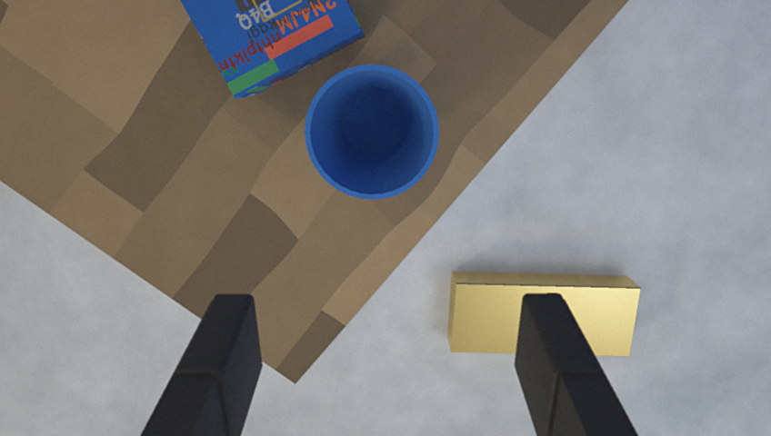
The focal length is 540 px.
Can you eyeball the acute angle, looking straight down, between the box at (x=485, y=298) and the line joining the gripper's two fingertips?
Approx. 2 deg
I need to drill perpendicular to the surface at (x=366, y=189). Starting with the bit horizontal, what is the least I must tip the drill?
Approx. 8 deg
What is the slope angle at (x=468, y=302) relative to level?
Approx. 0 deg
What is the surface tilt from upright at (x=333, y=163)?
Approx. 7 deg
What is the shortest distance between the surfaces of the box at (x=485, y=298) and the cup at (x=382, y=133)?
Approx. 0.100 meters
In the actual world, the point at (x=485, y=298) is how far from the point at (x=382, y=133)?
Approx. 0.141 meters
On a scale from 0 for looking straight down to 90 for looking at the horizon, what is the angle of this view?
Approx. 15 deg
